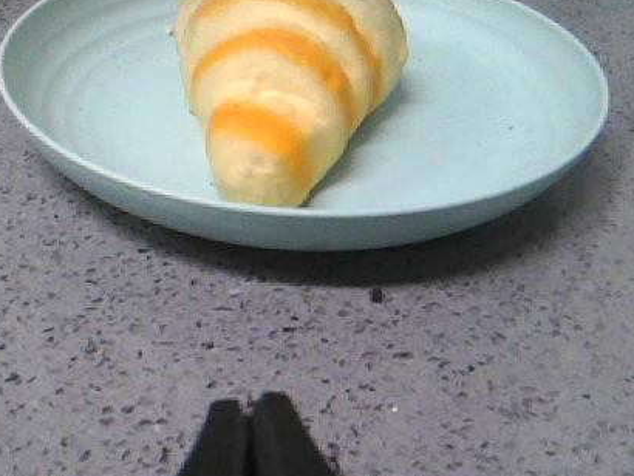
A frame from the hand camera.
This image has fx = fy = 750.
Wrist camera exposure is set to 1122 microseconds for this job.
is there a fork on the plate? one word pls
No
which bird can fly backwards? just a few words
The hummingbird
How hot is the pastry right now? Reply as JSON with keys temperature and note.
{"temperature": null, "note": "can't tell from a photo"}
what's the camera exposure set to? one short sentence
The exposure is set to 1122 microseconds.
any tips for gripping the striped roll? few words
Grip gently, avoid squashing it
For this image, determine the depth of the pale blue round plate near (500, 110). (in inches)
11.3 in
